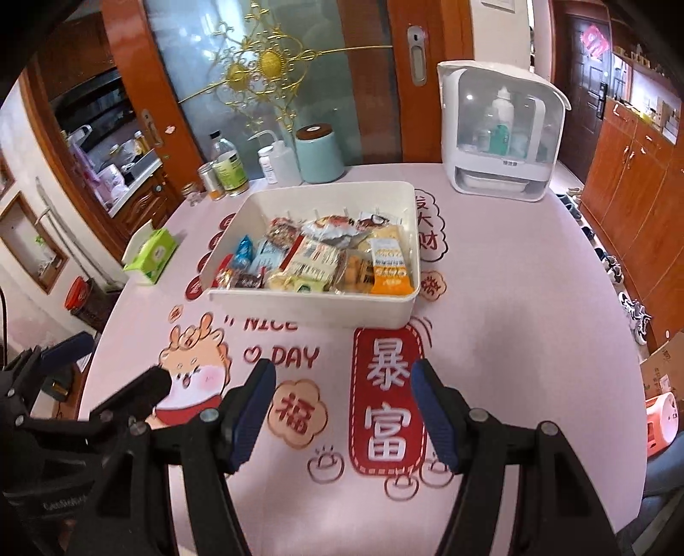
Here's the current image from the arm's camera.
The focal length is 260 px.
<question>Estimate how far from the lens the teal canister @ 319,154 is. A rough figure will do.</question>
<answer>About 538 millimeters</answer>
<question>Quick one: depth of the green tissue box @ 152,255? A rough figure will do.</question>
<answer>About 486 millimeters</answer>
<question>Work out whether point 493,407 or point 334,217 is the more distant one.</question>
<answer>Point 334,217</answer>
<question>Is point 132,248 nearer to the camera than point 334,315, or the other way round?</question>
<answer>Point 334,315</answer>
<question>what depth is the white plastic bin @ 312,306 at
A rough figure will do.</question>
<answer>About 323 millimeters</answer>
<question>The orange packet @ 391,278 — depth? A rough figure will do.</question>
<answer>About 314 millimeters</answer>
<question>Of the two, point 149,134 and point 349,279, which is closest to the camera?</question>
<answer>Point 349,279</answer>
